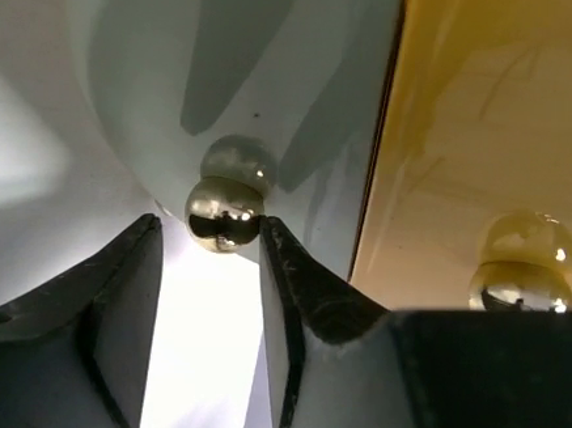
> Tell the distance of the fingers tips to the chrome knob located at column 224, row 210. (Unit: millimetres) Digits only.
16
